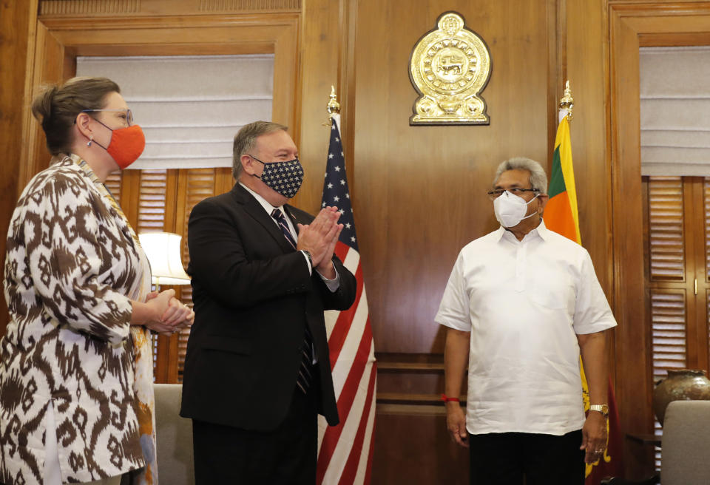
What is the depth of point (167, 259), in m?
3.65
